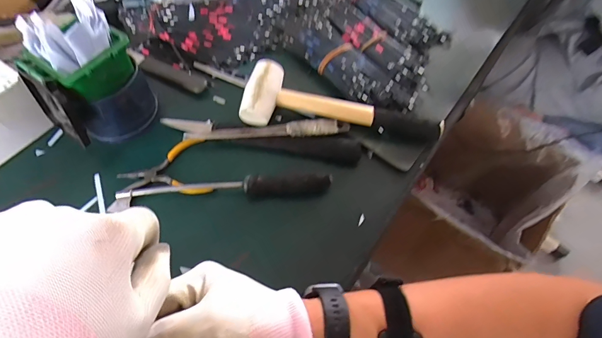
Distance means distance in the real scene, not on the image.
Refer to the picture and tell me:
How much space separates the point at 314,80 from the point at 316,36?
63mm

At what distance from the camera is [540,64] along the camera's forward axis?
80.7 cm

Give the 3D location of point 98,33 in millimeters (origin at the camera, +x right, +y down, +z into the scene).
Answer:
(-216, -143, 376)

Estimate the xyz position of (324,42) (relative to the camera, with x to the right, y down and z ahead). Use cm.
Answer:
(3.3, -18.1, 51.1)

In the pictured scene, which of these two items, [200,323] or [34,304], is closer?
[34,304]

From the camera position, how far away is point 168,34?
1.780ft

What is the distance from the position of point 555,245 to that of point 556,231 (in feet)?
0.55

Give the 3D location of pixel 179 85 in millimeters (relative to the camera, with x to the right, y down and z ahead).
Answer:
(-178, -122, 517)

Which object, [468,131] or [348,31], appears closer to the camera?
[348,31]

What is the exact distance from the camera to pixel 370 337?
10.26 inches

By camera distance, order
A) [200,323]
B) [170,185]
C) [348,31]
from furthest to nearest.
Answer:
1. [348,31]
2. [170,185]
3. [200,323]

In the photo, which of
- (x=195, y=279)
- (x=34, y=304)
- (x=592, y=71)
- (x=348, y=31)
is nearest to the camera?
(x=34, y=304)

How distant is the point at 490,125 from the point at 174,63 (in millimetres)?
722

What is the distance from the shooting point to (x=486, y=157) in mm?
924

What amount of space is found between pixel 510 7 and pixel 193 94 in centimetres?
59.2

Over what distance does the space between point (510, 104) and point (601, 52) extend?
18.3 centimetres

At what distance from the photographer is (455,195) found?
1142 millimetres

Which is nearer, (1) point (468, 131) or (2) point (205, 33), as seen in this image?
(2) point (205, 33)

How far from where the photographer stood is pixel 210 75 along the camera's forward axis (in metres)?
0.53

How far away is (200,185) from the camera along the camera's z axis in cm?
42.7

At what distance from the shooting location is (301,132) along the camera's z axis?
1.484ft

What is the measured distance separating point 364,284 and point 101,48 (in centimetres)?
96.0

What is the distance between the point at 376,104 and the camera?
1.569ft
